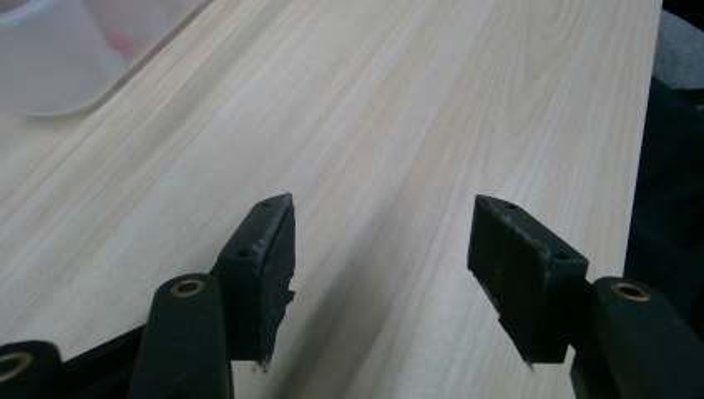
- The bare light wooden tabletop at pixel column 397, row 107 is how far from the camera? (Unit: inches)
- approximately 6.7 in
- Point column 660, row 175 is how far from the camera? (Unit: inches)
- approximately 9.9 in
- Point column 447, row 288 is how far from the camera? (Unit: inches)
- approximately 5.6 in
- Point column 293, row 55 is how far from the camera? (Unit: inches)
- approximately 6.7 in
- Point column 405, row 303 is how far from the camera? (Unit: inches)
- approximately 5.4 in
